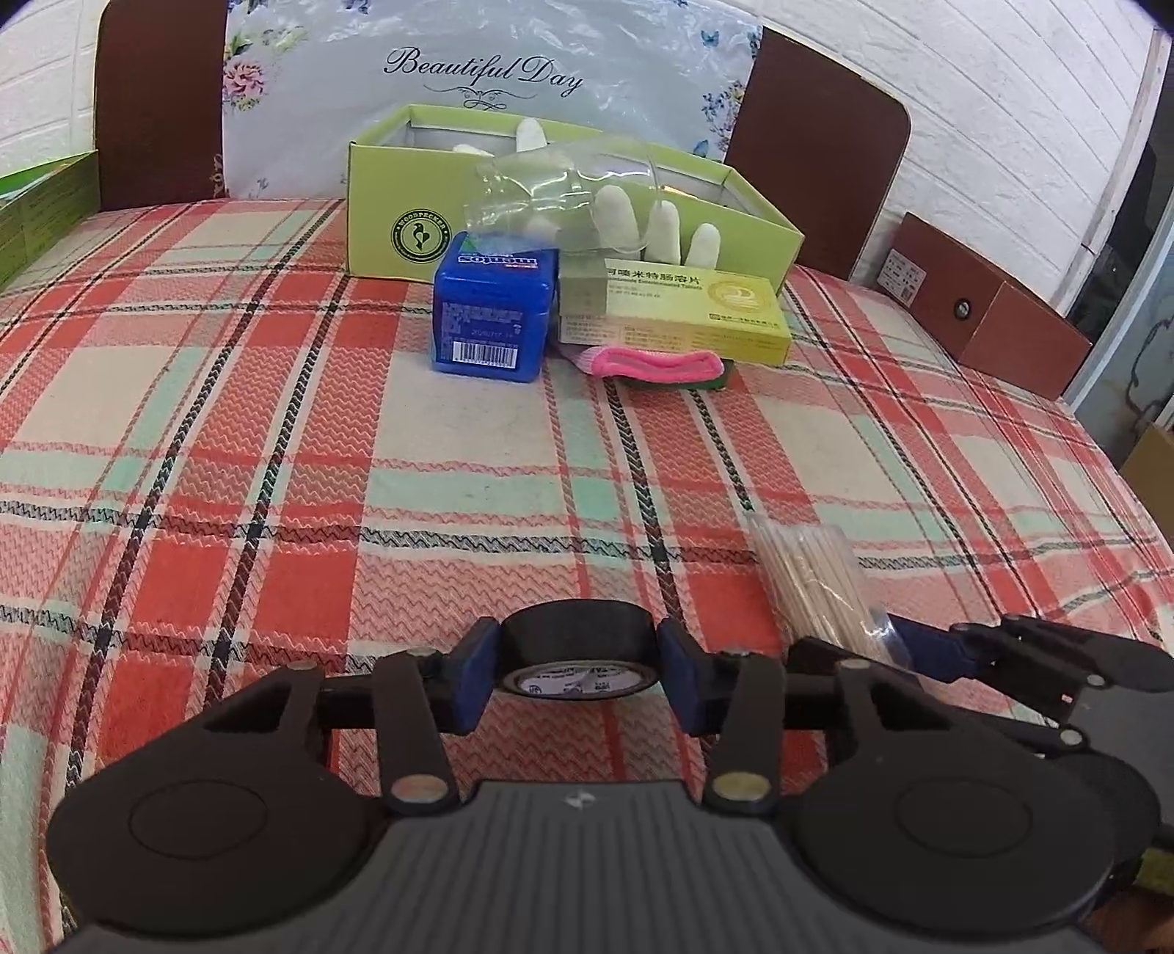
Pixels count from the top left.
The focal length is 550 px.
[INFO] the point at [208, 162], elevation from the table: 3.4 centimetres
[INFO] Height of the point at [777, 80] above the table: 18.9 centimetres
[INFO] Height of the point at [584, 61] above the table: 14.8 centimetres
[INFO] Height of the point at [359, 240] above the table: 2.7 centimetres
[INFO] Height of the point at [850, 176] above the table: 12.3 centimetres
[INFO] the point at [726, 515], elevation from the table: 0.0 centimetres
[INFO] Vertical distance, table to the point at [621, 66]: 15.1 centimetres
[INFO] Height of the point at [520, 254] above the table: 5.5 centimetres
